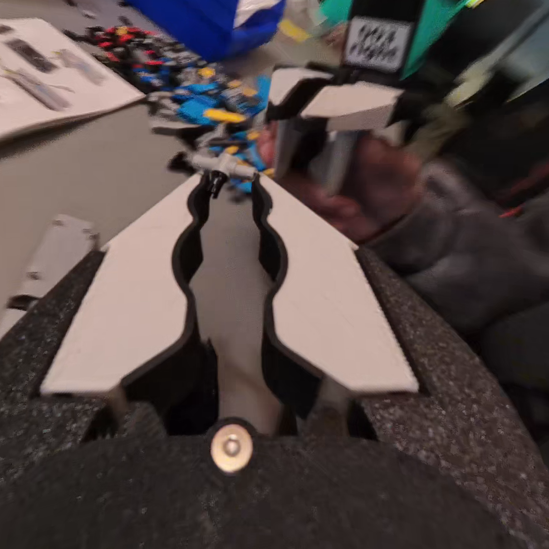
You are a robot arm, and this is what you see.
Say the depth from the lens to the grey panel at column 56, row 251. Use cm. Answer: approx. 17.8 centimetres
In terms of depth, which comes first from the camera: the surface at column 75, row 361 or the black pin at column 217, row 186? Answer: the surface at column 75, row 361
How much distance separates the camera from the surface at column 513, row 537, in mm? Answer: approx. 56 millimetres
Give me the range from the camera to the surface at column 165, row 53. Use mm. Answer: approx. 386 millimetres
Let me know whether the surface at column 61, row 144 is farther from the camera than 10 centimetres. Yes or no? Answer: yes
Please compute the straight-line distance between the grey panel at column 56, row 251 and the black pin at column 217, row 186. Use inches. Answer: approx. 4.2 inches
